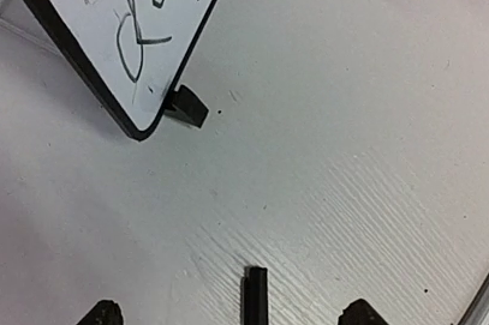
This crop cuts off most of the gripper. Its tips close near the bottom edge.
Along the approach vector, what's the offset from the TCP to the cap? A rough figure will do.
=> Close to 95 millimetres.
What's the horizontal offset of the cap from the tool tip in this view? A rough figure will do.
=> Close to 10 millimetres to the right.
